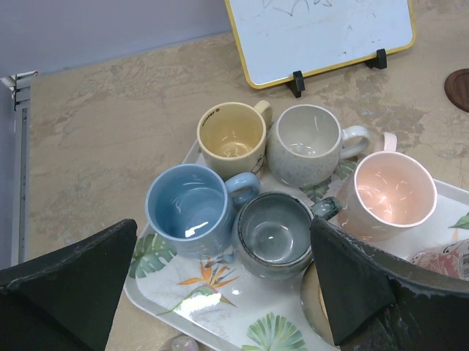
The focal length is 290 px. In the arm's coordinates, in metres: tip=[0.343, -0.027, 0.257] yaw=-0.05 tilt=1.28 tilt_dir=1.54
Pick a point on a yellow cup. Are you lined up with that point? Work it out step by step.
Yellow cup: pixel (231, 129)
Spot straight below the gripper: (239, 277)
Error right in the picture ≈ -0.008 m
Error up in the picture ≈ 0.179 m
Picture right, in the arm's axes = (cos(yaw), sin(yaw)) = (cos(-0.05), sin(-0.05)) = (0.999, -0.050)
Picture up, in the arm's axes = (-sin(yaw), cos(yaw)) = (0.050, 0.999)
Move = error right * picture right + error up * picture up = -0.008 * (0.999, -0.050) + 0.179 * (0.050, 0.999) = (0.001, 0.179) m
New position = tip + move = (0.343, -0.027) + (0.001, 0.179) = (0.344, 0.152) m
Length of the move = sqrt(0.001^2 + 0.179^2) = 0.179 m
Lined up (within 0.02 m)? 0.179 >= 0.02, so no
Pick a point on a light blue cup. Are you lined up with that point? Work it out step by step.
Light blue cup: pixel (191, 205)
Spot straight below the gripper: (239, 277)
Error right in the picture ≈ -0.064 m
Error up in the picture ≈ 0.092 m
Picture right, in the arm's axes = (cos(yaw), sin(yaw)) = (cos(-0.05), sin(-0.05)) = (0.999, -0.050)
Picture up, in the arm's axes = (-sin(yaw), cos(yaw)) = (0.050, 0.999)
Move = error right * picture right + error up * picture up = -0.064 * (0.999, -0.050) + 0.092 * (0.050, 0.999) = (-0.059, 0.095) m
New position = tip + move = (0.343, -0.027) + (-0.059, 0.095) = (0.284, 0.068) m
Length of the move = sqrt((-0.059)^2 + 0.095^2) = 0.112 m
Lined up (within 0.02 m)? 0.112 >= 0.02, so no
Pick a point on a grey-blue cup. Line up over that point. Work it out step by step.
Grey-blue cup: pixel (271, 234)
Spot straight below the gripper: (239, 277)
Error right in the picture ≈ 0.041 m
Error up in the picture ≈ 0.050 m
Picture right, in the arm's axes = (cos(yaw), sin(yaw)) = (cos(-0.05), sin(-0.05)) = (0.999, -0.050)
Picture up, in the arm's axes = (-sin(yaw), cos(yaw)) = (0.050, 0.999)
Move = error right * picture right + error up * picture up = 0.041 * (0.999, -0.050) + 0.050 * (0.050, 0.999) = (0.043, 0.048) m
New position = tip + move = (0.343, -0.027) + (0.043, 0.048) = (0.386, 0.021) m
Length of the move = sqrt(0.043^2 + 0.048^2) = 0.064 m
Lined up already (within 0.02 m)? 0.064 >= 0.02, so no
